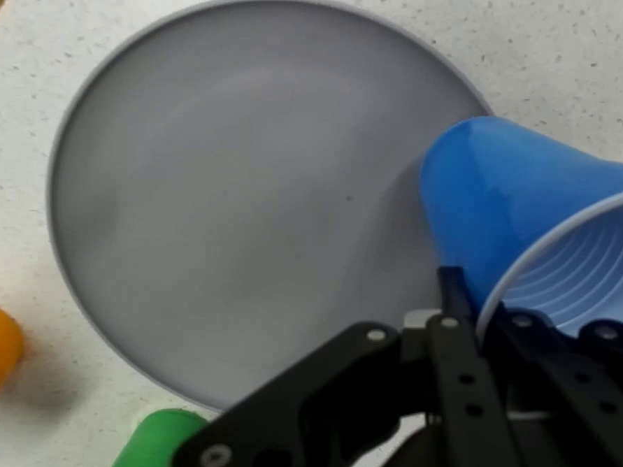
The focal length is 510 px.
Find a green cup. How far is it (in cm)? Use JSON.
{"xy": [155, 437], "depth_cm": 34.1}
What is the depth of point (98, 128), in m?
0.268
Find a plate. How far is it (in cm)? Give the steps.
Position in the image: (254, 121)
Edges: (64, 276), (468, 83)
Size in pixels = √((468 − 64)² + (276 − 83)²) = 448 px
True size ≈ 25.2 cm
Depth = focal length × true size / size in pixels = 510 × 25.2 / 448 = 28.7 cm
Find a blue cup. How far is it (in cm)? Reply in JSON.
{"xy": [584, 240], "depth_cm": 19.8}
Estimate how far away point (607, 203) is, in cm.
12.4
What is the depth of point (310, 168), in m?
0.277
